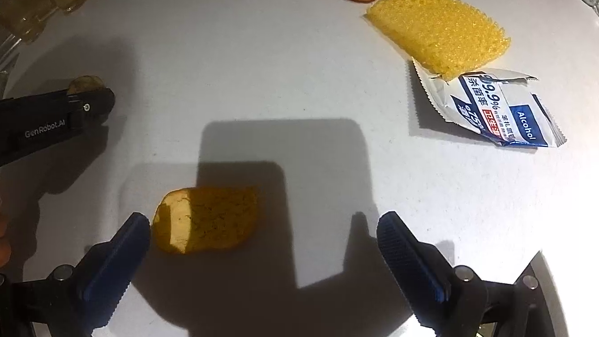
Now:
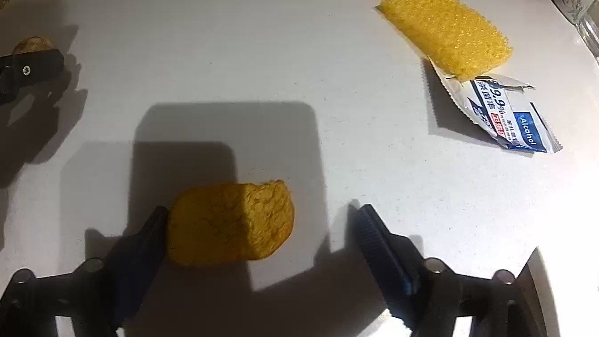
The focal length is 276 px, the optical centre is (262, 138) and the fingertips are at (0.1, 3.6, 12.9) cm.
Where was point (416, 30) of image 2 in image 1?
[399, 33]
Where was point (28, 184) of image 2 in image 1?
[74, 192]
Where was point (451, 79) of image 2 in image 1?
[435, 79]
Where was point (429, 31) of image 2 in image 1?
[411, 32]
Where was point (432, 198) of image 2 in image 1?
[409, 199]
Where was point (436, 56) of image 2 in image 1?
[421, 57]
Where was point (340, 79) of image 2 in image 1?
[321, 90]
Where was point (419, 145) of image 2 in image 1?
[398, 147]
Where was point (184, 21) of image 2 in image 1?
[189, 47]
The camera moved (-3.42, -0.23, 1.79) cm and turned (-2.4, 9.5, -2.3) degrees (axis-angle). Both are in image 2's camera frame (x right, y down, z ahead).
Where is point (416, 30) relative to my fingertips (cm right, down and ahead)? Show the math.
In image 1: (399, 33)
Lens distortion: too large to triangulate
Estimated depth ≈ 15.3 cm
Right of the camera ≈ 10.3 cm
Down from the camera ≈ -7.2 cm
From the fingertips = (right, down, depth) − fingertips = (10.3, -7.2, 15.3) − (0.1, 3.6, 12.9) = (10.2, -10.8, 2.4) cm
Between the fingers? no
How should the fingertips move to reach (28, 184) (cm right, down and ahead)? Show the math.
In image 1: (74, 192)
Lens distortion: too large to triangulate
Estimated depth ≈ 12.5 cm
Right of the camera ≈ -14.8 cm
Down from the camera ≈ 2.9 cm
From the fingertips = (right, down, depth) − fingertips = (-14.8, 2.9, 12.5) − (0.1, 3.6, 12.9) = (-14.9, -0.7, -0.4) cm
Between the fingers? no
